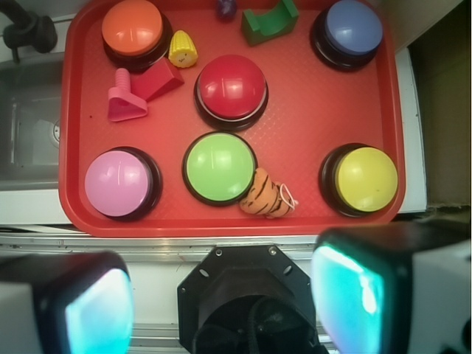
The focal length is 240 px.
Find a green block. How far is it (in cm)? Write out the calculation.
Position in the image: (269, 20)
Opposite edges: (242, 30), (298, 14)
Span in the image = sqrt((298 - 242)^2 + (30 - 14)^2) = 58 px
Physical span ≈ 6.9 cm
Depth = focal length * physical span / span in the image = 240 * 6.9 / 58 = 28.6 cm
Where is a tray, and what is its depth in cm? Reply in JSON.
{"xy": [295, 125], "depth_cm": 29.3}
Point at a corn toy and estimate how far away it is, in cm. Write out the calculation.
Position in the image: (182, 49)
Opposite edges: (183, 31), (183, 67)
Span in the image = 67 - 31 = 36 px
Physical span ≈ 4.0 cm
Depth = focal length * physical span / span in the image = 240 * 4.0 / 36 = 26.7 cm
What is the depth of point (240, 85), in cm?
25.7
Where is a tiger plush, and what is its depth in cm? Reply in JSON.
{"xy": [263, 195], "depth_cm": 25.1}
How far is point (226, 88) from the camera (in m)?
0.257
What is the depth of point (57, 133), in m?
0.289
